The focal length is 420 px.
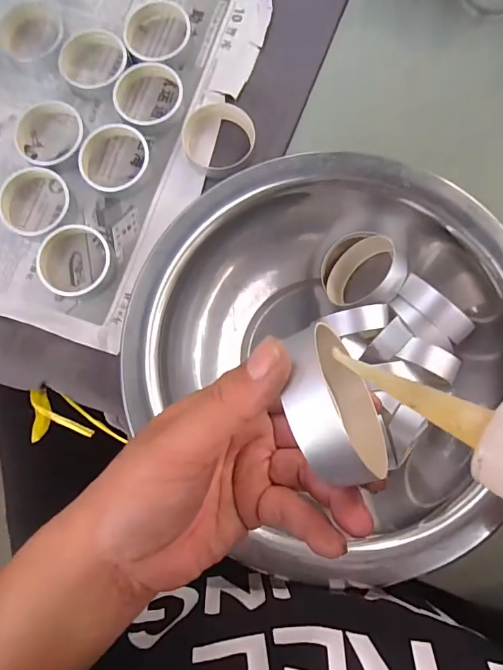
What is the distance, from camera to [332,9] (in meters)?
0.41

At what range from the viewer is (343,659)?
22.0cm

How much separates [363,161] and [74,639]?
1.146 ft

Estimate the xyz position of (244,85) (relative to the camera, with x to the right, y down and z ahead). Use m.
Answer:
(-0.006, -0.238, 0.400)

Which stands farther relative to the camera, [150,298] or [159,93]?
[159,93]

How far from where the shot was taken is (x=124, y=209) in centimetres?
38.9

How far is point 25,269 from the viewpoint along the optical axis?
1.260 ft

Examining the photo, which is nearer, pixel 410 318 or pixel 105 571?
pixel 105 571

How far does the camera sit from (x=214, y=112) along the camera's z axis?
1.285ft

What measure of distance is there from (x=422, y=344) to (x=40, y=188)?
1.191 ft

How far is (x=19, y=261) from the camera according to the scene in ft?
1.26

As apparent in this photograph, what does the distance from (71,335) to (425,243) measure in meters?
0.32

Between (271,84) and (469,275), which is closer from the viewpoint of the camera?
(469,275)

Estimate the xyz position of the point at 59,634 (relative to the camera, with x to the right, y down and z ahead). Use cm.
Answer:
(-8.8, 13.7, 19.2)

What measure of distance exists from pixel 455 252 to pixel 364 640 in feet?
0.91

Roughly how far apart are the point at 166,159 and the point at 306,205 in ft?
0.47

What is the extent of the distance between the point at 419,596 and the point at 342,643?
8.8 cm

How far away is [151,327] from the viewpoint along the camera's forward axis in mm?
321

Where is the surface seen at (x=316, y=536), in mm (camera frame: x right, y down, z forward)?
(27, 84, 174)

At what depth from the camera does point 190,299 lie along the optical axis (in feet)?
1.09

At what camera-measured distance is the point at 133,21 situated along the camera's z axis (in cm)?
40.1

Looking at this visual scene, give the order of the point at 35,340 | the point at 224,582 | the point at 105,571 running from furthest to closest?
the point at 35,340 → the point at 224,582 → the point at 105,571

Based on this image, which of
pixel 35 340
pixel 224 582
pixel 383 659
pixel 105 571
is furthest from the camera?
pixel 35 340
